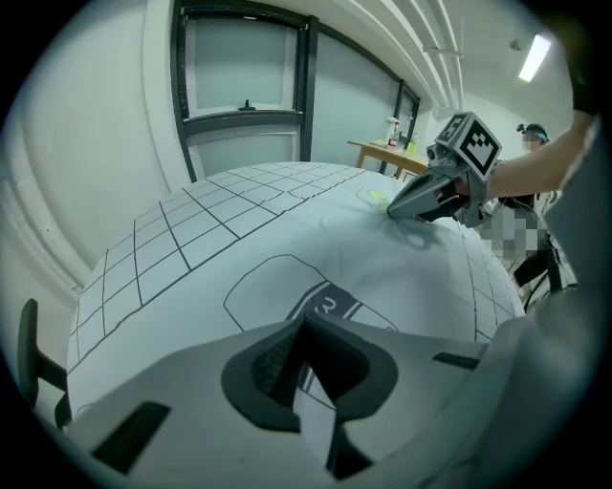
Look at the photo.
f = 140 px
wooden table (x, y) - column 388, row 153
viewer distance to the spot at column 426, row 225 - 22 cm
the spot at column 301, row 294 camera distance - 12 cm
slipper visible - no
